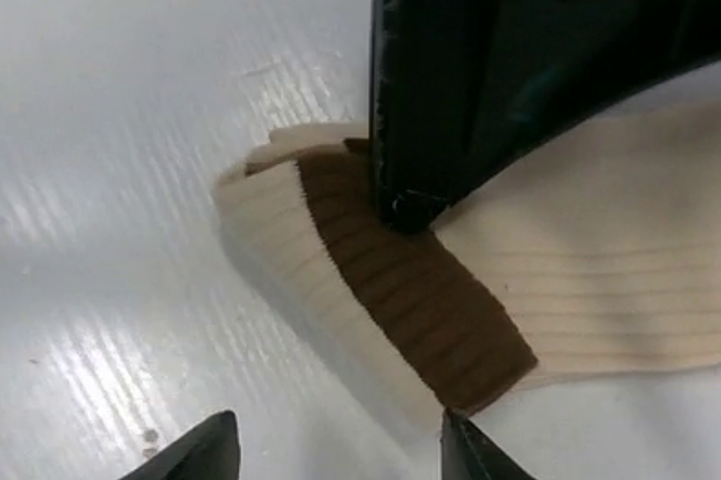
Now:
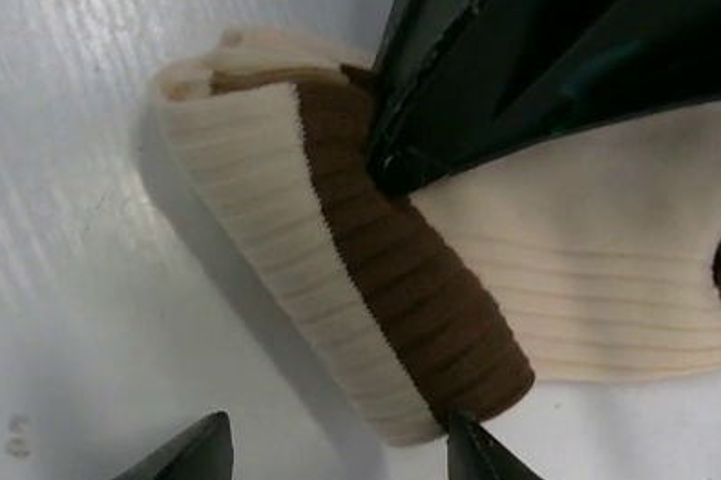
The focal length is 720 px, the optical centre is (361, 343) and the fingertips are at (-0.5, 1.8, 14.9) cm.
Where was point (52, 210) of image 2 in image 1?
[163, 282]
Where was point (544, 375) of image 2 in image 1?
[582, 368]
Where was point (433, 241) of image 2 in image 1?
[437, 261]
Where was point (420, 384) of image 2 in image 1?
[423, 374]
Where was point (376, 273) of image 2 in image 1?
[374, 289]
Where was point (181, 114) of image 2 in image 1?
[223, 195]
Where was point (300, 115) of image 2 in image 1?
[301, 181]
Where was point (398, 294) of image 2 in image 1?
[395, 303]
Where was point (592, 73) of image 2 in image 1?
[531, 99]
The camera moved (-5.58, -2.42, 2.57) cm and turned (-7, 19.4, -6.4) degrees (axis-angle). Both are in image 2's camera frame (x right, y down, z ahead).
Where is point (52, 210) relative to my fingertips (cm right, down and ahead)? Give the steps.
Match in image 1: (163, 282)
Lens distortion: small
Corrected for the turn = (163, 282) rotated by (7, -19.4, 6.4) degrees = (-131, 131)
Parallax in x = -131 - 52 = -183 px
Pixels from centre = -131 - 361 = -492 px
Depth = (focal length * move right - pixels from centre * move ahead) / parallax = (720 * (-5.58) - (-492) * 2.57) / (-183) = (-4017.6 - (-1264.44)) / (-183) = -2753.16 / (-183) = 15.0 cm
Right of the camera = (x - centre x) * depth / focal length = (52 - 361) * 15.0 / 720 = -6.4 cm
Down from the camera = (y - centre y) * depth / focal length = (210 - 343) * 15.0 / 720 = -2.8 cm
Offset = (right, down, depth) - fingertips = (-6.4, -2.8, 15.0) - (-0.5, 1.8, 14.9) = (-5.9, -4.6, 0.1) cm
Between the fingers? no
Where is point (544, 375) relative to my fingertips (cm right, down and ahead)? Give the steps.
Match in image 1: (582, 368)
Lens distortion: small
Corrected for the turn = (582, 368) rotated by (7, -19.4, 6.4) degrees = (333, 290)
Parallax in x = 333 - 544 = -211 px
Pixels from centre = 333 - 361 = -28 px
Depth = (focal length * move right - pixels from centre * move ahead) / parallax = (720 * (-5.58) - (-28) * 2.57) / (-211) = (-4017.6 - (-71.96)) / (-211) = -3945.64 / (-211) = 18.7 cm
Right of the camera = (x - centre x) * depth / focal length = (544 - 361) * 18.7 / 720 = 4.8 cm
Down from the camera = (y - centre y) * depth / focal length = (375 - 343) * 18.7 / 720 = 0.8 cm
Offset = (right, down, depth) - fingertips = (4.8, 0.8, 18.7) - (-0.5, 1.8, 14.9) = (5.3, -1.0, 3.8) cm
Between the fingers? no
